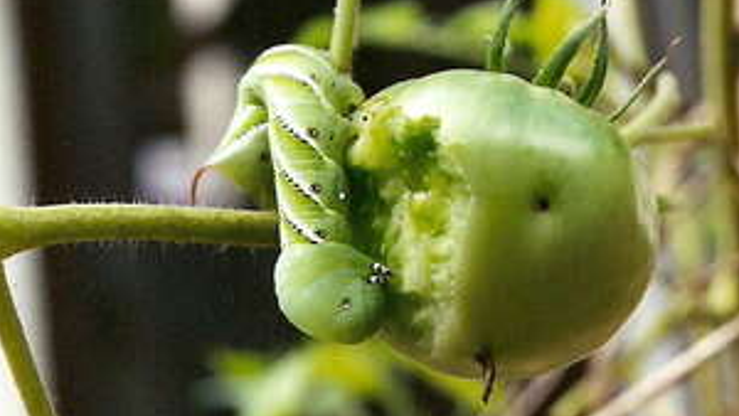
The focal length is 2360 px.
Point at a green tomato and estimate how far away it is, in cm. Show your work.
Pixel: (498, 222)
Opposite edges: (383, 92), (602, 343)
Apparent size = √((602 - 383)² + (343 - 92)²) = 333 px
Real size ≈ 6.0 cm
Distance = focal length × real size / apparent size = 2360 × 6.0 / 333 = 42.5 cm
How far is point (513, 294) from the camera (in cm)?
42.4
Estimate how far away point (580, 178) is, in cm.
42.1
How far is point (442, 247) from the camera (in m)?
0.424
